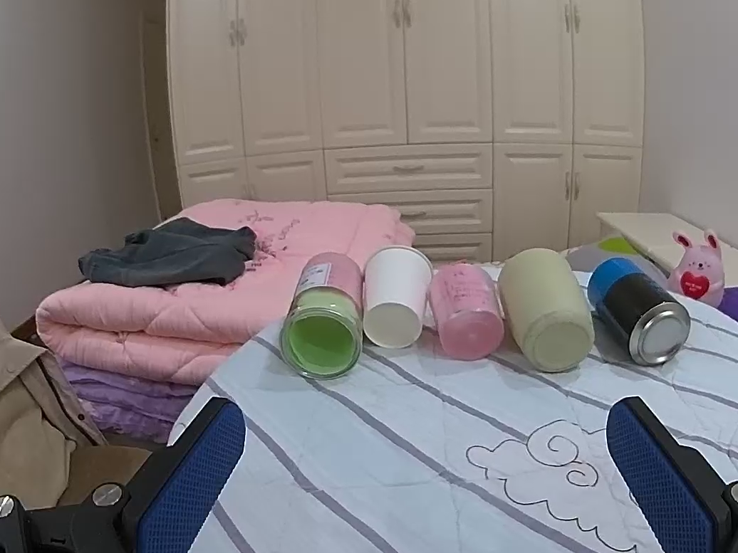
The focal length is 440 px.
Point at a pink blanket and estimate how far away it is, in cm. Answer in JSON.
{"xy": [161, 334], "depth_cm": 84.2}
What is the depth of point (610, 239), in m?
1.480
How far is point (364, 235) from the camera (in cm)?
132.9
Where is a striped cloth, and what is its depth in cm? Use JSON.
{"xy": [426, 542], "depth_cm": 20.5}
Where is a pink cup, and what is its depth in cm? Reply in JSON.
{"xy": [461, 292], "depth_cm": 37.7}
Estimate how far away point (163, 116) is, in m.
3.048
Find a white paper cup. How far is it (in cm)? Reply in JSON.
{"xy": [398, 272], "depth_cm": 41.4}
